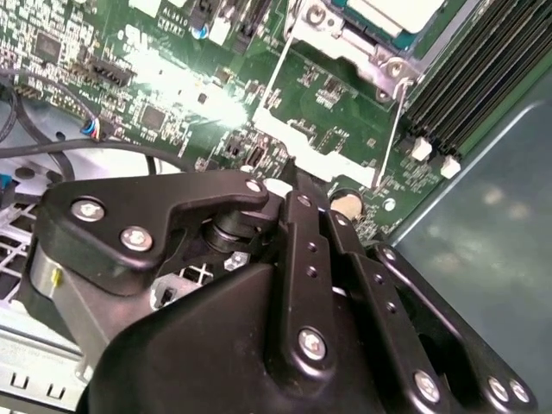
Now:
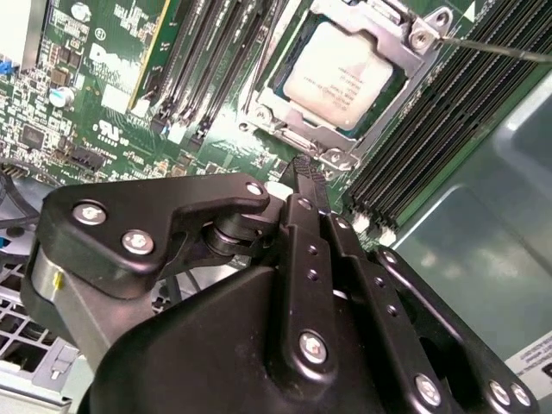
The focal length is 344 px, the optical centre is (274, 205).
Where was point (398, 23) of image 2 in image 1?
out of view
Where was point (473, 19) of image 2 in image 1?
out of view
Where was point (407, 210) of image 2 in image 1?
[473, 136]
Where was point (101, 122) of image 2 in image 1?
[127, 27]
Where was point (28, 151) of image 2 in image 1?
[43, 66]
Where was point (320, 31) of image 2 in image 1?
out of view
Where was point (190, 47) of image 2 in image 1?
out of view
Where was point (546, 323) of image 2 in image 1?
out of view
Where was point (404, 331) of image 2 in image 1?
on the gripper
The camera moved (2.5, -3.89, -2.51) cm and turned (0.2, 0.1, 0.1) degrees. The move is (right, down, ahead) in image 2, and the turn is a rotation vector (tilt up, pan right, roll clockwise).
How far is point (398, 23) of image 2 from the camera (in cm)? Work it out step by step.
Same point in image 1: out of view, so can't triangulate
Depth by eye ≈ 15.7 cm
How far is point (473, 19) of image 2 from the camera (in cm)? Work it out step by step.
Same point in image 1: out of view, so can't triangulate
Depth by eye ≈ 15.8 cm
